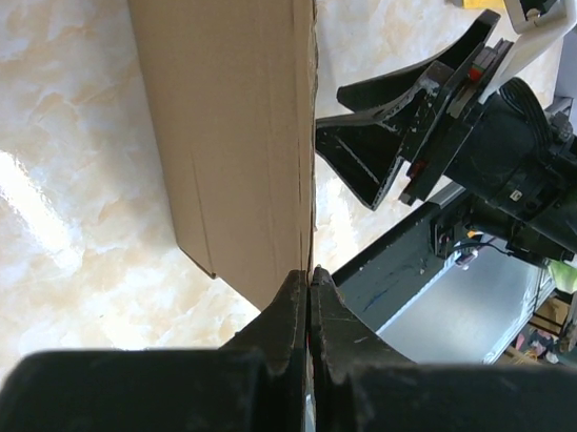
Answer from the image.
Question: what is distance of the spot at x=65, y=275 to the camera
Answer: 25.9 cm

Question: is the spot at x=468, y=284 more distant from the lens than the spot at x=176, y=212
Answer: yes

Question: The spot at x=176, y=212 is how far from the spot at x=468, y=284?
Answer: 55.8 cm

Question: Give me the range from the camera to the spot at x=260, y=271.
Answer: 21.3 cm

Question: Find the distance between the spot at x=378, y=74 and the camera.
Answer: 37.3 cm

Question: Say the depth of the spot at x=136, y=178.
Answer: 26.6 cm

